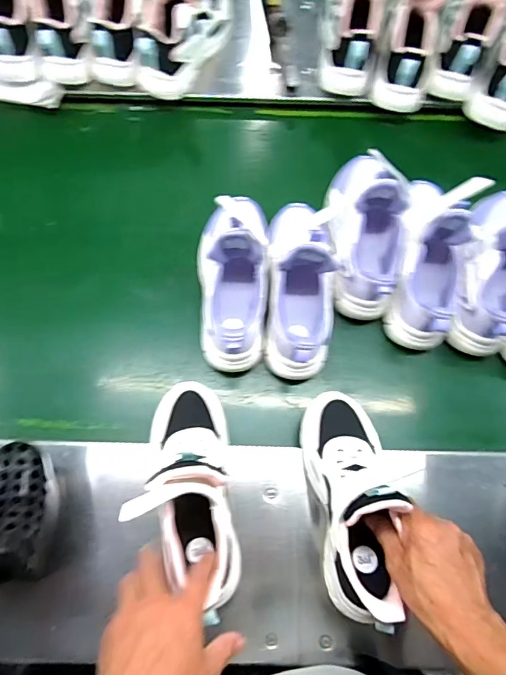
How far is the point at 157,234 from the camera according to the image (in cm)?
68.7

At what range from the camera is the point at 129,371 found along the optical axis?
2.062ft

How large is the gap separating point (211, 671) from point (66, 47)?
0.817 meters

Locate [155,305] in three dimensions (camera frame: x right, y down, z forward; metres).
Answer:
(-0.143, -0.047, 0.658)

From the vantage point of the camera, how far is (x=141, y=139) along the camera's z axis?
739mm

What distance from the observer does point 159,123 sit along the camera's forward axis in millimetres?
745

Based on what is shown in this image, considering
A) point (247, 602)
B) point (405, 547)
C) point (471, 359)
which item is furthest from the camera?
point (471, 359)

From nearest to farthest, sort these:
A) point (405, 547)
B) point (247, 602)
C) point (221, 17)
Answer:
1. point (405, 547)
2. point (247, 602)
3. point (221, 17)

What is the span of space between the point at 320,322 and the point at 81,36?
21.99 inches

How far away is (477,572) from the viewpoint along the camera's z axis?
42.0 centimetres

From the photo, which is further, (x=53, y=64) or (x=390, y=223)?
(x=53, y=64)

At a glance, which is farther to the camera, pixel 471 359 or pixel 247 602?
pixel 471 359

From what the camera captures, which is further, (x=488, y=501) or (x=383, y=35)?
(x=383, y=35)

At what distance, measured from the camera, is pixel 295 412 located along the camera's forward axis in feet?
1.993

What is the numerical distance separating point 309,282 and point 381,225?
142mm

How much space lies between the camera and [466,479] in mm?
574

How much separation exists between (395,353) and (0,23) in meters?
0.755

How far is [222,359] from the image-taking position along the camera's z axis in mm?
602

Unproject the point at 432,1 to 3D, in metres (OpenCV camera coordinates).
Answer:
(0.262, -0.490, 0.662)

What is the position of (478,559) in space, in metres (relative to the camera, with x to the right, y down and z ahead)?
(0.211, 0.209, 0.431)

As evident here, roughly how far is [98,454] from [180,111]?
22.18 inches

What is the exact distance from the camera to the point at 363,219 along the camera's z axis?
602 millimetres

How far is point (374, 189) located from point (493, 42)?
1.113 ft
